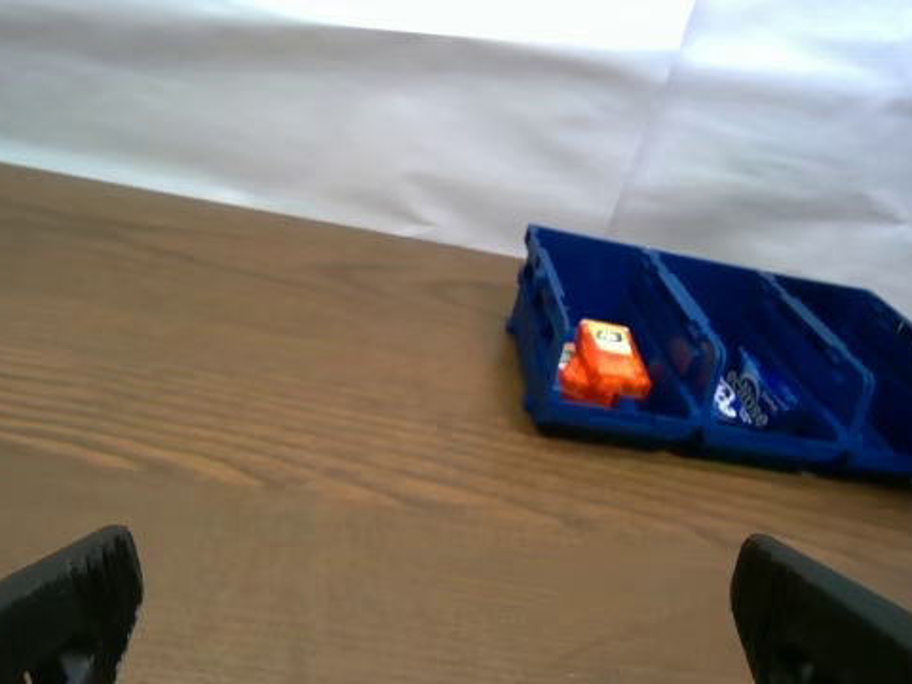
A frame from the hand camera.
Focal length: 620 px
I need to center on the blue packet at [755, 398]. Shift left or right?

right

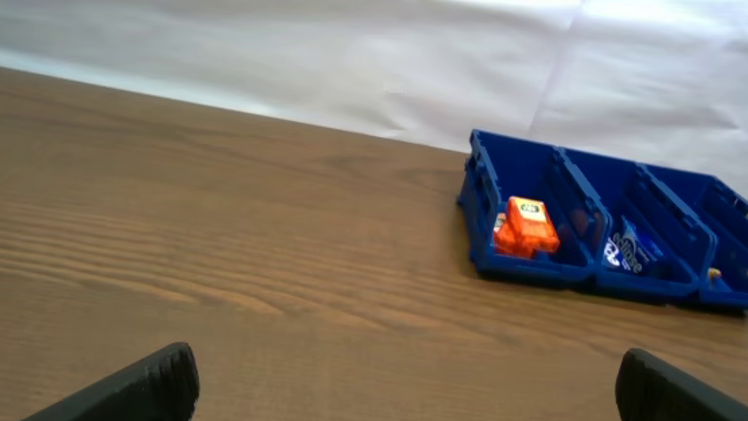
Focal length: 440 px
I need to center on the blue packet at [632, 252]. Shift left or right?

right

